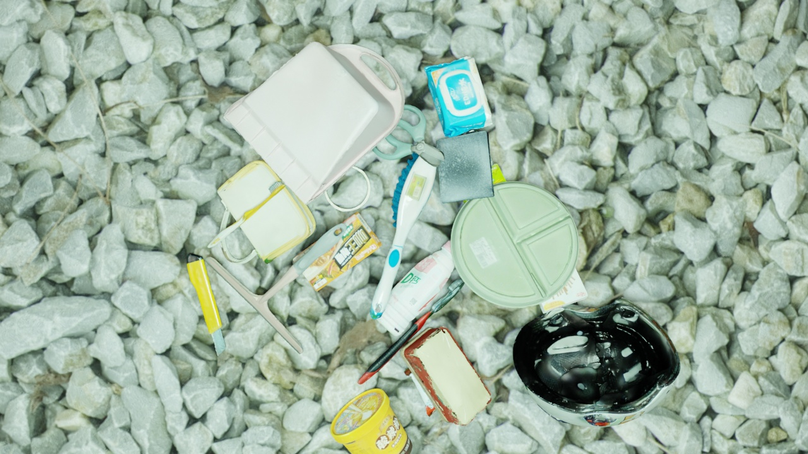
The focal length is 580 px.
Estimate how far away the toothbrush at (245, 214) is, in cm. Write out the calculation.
Edges: (208, 246), (284, 185)
True span across the view ≈ 17.0 cm
Span in the image = √((284 - 208)² + (246 - 185)²) = 97 px
Depth = focal length × true span / span in the image = 580 × 17.0 / 97 = 101.6 cm
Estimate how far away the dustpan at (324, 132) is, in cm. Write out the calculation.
Edges: (266, 163), (383, 57)
True span across the view ≈ 28.0 cm
Span in the image = √((383 - 266)² + (163 - 57)²) = 158 px
Depth = focal length × true span / span in the image = 580 × 28.0 / 158 = 102.8 cm
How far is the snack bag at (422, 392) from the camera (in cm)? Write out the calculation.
Edges: (408, 368), (432, 413)
True span across the view ≈ 9.6 cm
Span in the image = √((432 - 408)² + (413 - 368)²) = 51 px
Depth = focal length × true span / span in the image = 580 × 9.6 / 51 = 109.2 cm
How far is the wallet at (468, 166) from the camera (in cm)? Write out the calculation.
Edges: (464, 134), (464, 200)
True span across the view ≈ 12.0 cm
Span in the image = 200 - 134 = 66 px
Depth = focal length × true span / span in the image = 580 × 12.0 / 66 = 105.5 cm
